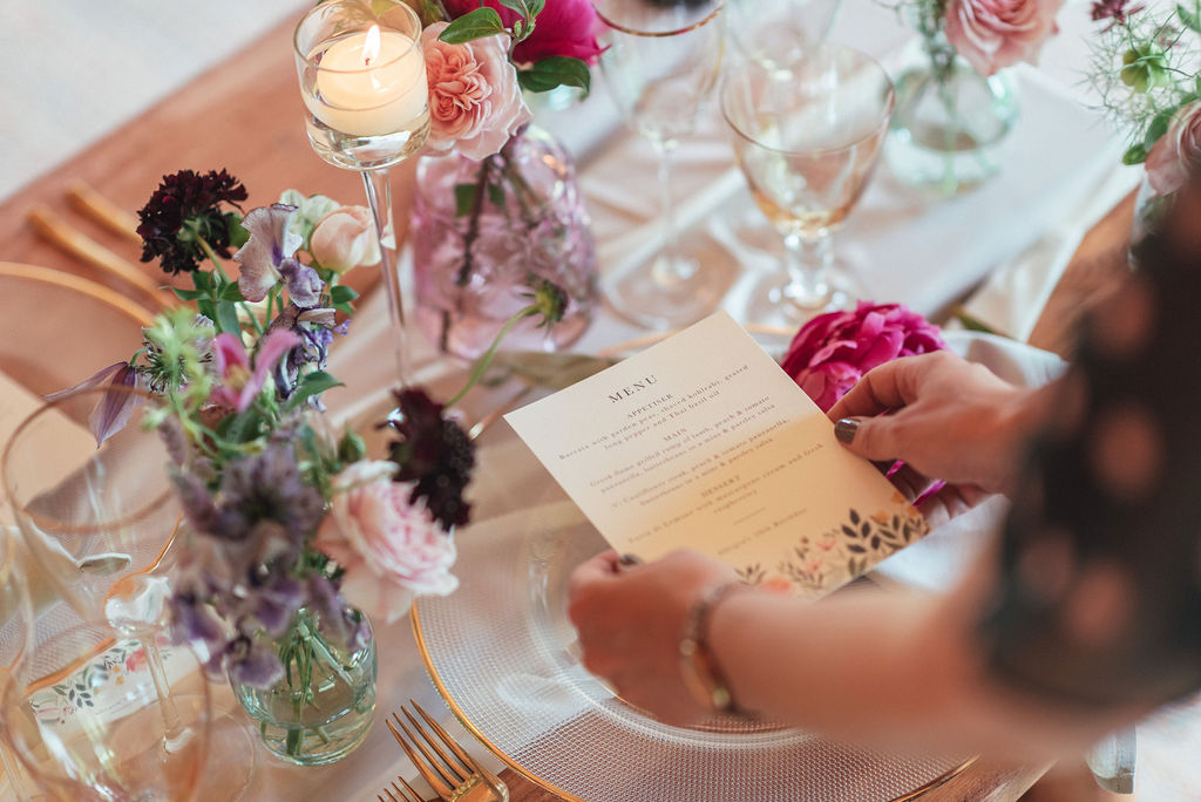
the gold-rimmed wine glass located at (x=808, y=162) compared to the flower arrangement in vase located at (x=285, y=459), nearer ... the flower arrangement in vase
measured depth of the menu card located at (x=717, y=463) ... 69.1 cm
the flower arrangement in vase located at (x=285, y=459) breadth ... 17.7 cm
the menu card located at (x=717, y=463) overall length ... 17.0 cm
